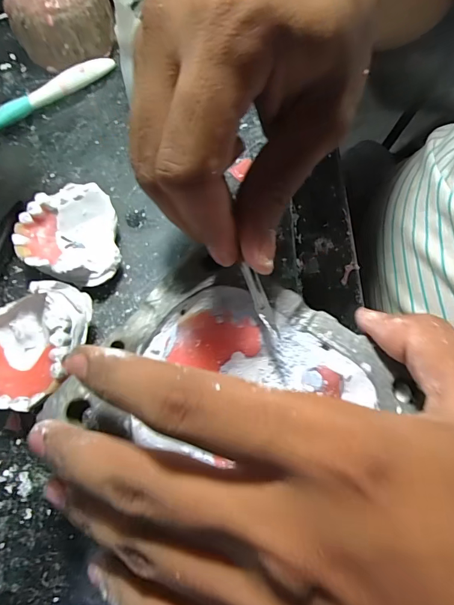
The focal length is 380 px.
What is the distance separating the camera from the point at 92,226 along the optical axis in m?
0.237

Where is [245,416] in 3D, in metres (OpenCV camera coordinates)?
(0.005, 0.030, 0.101)

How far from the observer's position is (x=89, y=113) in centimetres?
29.0

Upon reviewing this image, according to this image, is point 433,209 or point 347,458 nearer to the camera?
point 347,458

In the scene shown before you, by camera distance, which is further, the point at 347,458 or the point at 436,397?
the point at 436,397

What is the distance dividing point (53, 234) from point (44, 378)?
90mm

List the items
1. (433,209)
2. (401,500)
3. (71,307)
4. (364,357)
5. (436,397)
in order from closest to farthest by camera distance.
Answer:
(401,500), (436,397), (364,357), (71,307), (433,209)

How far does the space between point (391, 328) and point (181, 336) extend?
0.279ft

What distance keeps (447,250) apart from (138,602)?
257mm

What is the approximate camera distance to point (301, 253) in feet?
0.769

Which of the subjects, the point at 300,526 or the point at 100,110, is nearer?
the point at 300,526

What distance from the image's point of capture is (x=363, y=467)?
0.307 ft

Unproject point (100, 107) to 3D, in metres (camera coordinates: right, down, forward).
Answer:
(-0.096, -0.149, 0.292)

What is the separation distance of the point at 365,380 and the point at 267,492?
3.06 inches

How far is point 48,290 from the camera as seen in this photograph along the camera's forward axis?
0.200 meters

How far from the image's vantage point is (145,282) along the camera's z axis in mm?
227

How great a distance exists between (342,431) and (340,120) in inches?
4.50

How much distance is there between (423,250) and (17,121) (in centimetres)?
30.8

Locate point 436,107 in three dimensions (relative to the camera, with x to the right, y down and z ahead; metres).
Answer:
(0.665, -0.618, 1.226)

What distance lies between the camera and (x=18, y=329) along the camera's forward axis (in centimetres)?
20.5

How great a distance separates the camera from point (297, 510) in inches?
3.75

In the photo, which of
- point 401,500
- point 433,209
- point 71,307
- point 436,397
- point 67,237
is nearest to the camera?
point 401,500

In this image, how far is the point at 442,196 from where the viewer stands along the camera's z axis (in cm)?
26.5
